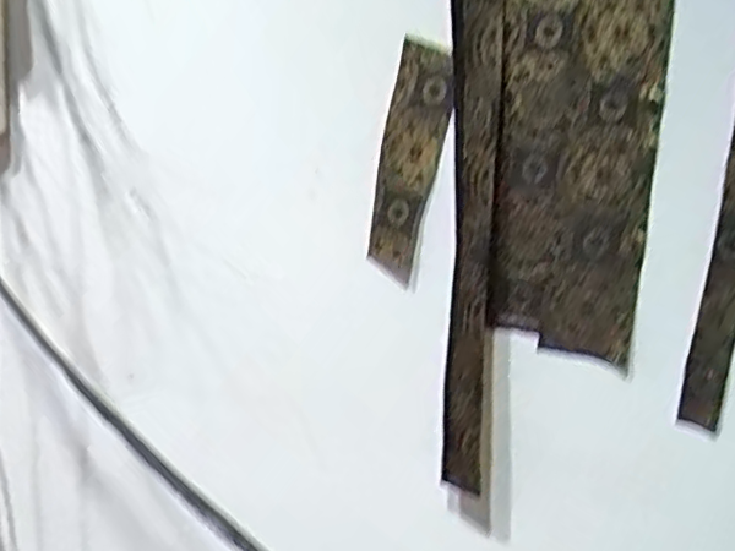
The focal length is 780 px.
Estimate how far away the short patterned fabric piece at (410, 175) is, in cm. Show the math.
Opposite edges: (434, 44), (384, 271)
True size ≈ 17.7 cm
Apparent size = √((434 - 384)² + (271 - 44)²) = 232 px
Depth = focal length × true size / apparent size = 780 × 17.7 / 232 = 59.5 cm
